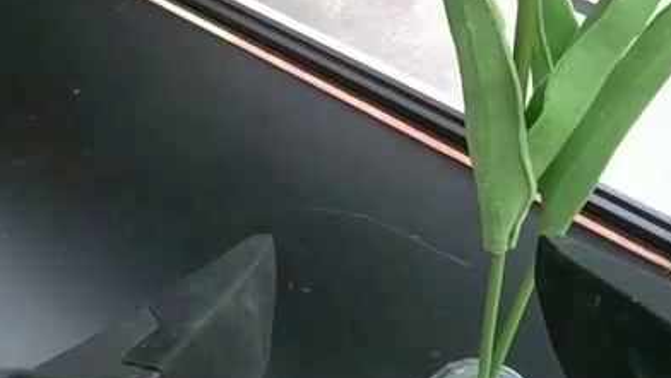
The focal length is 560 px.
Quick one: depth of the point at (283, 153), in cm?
around 40.9 centimeters
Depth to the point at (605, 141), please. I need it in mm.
around 144 millimeters
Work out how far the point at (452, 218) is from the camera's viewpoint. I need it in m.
around 0.379 meters
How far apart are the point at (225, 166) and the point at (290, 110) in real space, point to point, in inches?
around 2.7 inches
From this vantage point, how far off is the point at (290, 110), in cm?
around 43.0 centimeters
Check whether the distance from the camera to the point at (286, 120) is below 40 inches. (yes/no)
yes
